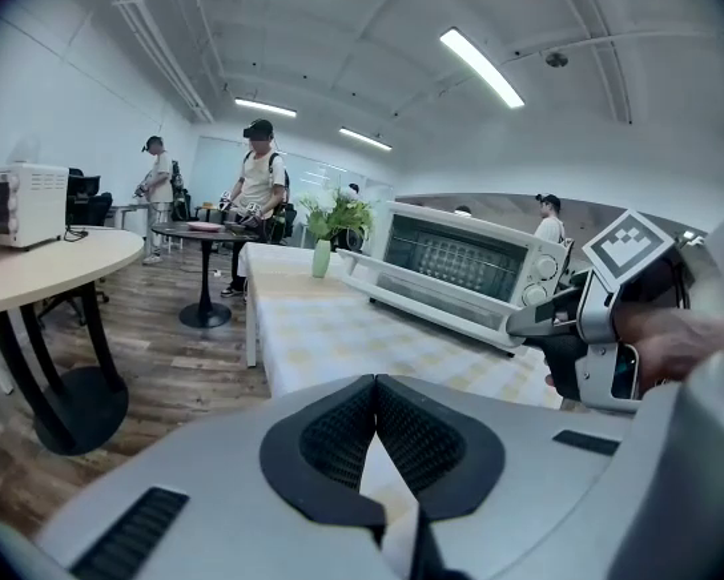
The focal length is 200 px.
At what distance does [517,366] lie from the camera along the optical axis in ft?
1.232

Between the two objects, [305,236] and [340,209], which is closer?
[340,209]

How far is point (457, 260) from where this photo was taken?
424 millimetres

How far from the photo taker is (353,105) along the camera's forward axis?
3.853 meters

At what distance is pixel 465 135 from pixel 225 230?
5.104 m

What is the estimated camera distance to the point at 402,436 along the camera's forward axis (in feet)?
0.276

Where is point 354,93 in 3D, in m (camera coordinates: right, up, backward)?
(-0.235, 4.460, -3.423)

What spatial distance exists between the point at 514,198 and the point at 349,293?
14.266 feet

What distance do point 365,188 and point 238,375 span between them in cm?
558.6

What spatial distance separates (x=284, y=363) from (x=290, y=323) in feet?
0.373

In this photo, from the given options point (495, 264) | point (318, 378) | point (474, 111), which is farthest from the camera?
point (474, 111)

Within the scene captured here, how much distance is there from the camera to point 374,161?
5.156 m

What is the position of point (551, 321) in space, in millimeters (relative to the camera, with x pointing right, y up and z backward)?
(172, -31, -140)

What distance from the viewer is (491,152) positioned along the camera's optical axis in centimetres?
314.4

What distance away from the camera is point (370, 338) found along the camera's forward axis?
1.285ft

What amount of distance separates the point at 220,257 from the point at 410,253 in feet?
12.656

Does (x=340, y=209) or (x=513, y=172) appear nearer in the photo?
(x=340, y=209)

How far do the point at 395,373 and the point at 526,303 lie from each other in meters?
0.311

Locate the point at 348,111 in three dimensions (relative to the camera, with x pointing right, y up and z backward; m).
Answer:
(-0.427, 4.624, -4.116)

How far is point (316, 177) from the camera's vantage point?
4.890 m

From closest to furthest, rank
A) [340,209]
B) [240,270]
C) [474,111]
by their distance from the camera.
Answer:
[340,209], [240,270], [474,111]

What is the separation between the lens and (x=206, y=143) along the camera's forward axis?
3.562 metres

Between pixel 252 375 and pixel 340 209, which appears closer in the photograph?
pixel 340 209
